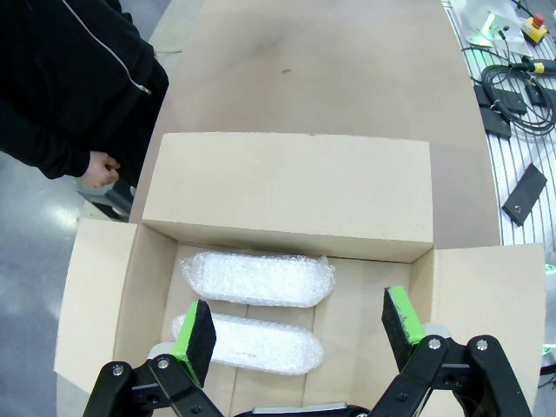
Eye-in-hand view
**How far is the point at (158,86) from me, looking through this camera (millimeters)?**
Its depth is about 717 mm.

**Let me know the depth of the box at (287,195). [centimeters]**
Estimated at 34.6 cm.

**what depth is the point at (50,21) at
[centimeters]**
Maybe 37.4 cm.

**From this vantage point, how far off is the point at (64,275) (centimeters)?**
Its depth is about 152.8 cm.

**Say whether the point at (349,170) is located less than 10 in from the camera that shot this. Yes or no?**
No.

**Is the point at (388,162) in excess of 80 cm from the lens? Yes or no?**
No.

